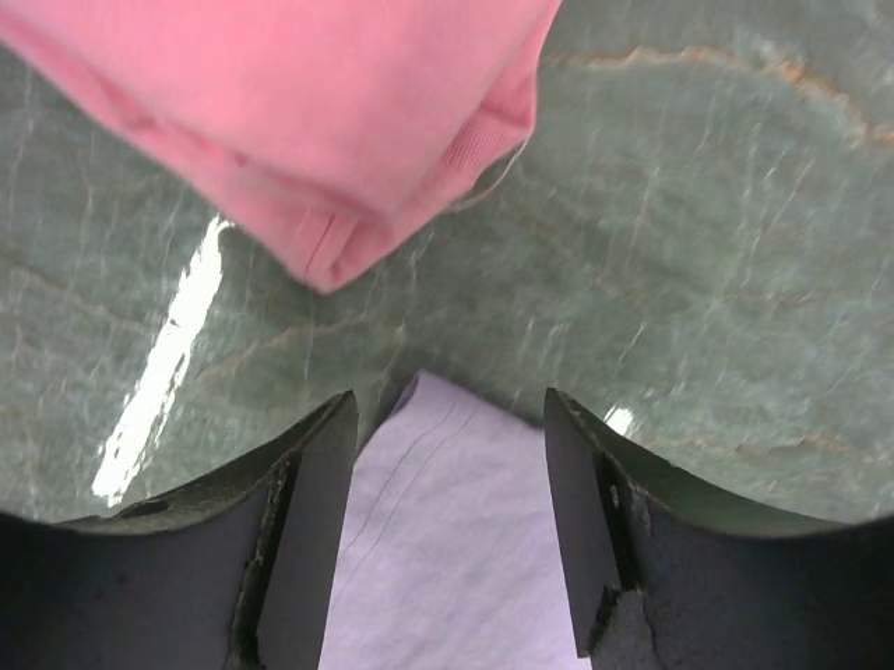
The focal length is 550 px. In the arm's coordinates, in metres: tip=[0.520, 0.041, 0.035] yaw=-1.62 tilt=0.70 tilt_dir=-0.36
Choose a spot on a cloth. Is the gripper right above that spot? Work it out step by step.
Cloth: at (330, 122)
Going straight down, the gripper lands at: (433, 385)
Error right in the picture ≈ -0.028 m
Error up in the picture ≈ 0.070 m
Picture right, in the arm's axes = (cos(yaw), sin(yaw)) = (cos(-1.62), sin(-1.62)) = (-0.049, -0.999)
Picture up, in the arm's axes = (-sin(yaw), cos(yaw)) = (0.999, -0.049)
Move = error right · picture right + error up · picture up = -0.028 · (-0.049, -0.999) + 0.070 · (0.999, -0.049) = (0.071, 0.025) m
New position = tip + move = (0.520, 0.041) + (0.071, 0.025) = (0.591, 0.066) m
Distance to move = √(0.071² + 0.025²) = 0.075 m
Lined up (within 0.02 m)? 0.075 ≥ 0.02, so no
